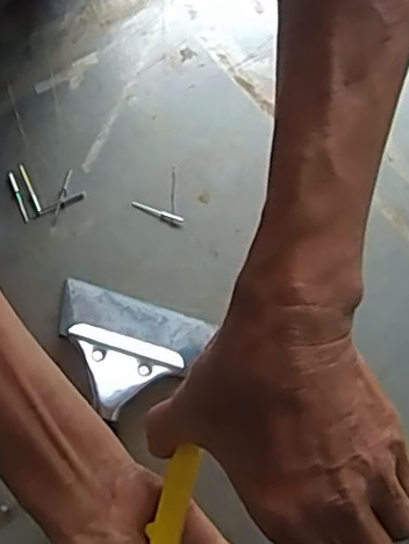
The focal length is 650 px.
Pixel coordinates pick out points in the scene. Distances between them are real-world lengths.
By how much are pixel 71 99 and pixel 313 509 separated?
405 mm

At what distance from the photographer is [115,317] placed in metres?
0.506

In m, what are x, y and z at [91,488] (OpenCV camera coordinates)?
(-0.059, 0.110, 0.343)

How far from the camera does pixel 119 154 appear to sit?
1.805 ft

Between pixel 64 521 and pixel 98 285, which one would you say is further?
pixel 98 285

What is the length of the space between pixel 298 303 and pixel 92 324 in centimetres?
26.0

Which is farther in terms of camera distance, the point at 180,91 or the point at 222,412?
the point at 180,91

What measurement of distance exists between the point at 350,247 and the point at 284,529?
122 millimetres

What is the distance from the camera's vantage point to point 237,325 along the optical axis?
28.3 centimetres

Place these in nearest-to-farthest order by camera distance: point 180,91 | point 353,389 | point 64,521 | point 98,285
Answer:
point 353,389 → point 64,521 → point 98,285 → point 180,91

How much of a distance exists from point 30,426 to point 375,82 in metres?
0.240

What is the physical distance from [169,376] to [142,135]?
20.8 centimetres

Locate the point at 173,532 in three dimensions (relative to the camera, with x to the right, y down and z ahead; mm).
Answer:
(-17, 128, 338)

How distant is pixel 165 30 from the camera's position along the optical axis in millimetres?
577

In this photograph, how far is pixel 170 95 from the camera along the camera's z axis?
0.566m

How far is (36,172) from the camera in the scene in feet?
1.765

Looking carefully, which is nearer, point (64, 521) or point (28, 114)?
point (64, 521)

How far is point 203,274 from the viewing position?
1.733 feet

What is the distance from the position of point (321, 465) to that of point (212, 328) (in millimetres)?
236

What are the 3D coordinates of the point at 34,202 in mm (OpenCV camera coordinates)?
(-143, -60, 534)

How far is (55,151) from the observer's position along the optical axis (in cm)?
54.4

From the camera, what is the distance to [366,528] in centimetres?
30.0

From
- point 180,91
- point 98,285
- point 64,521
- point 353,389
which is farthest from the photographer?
point 180,91
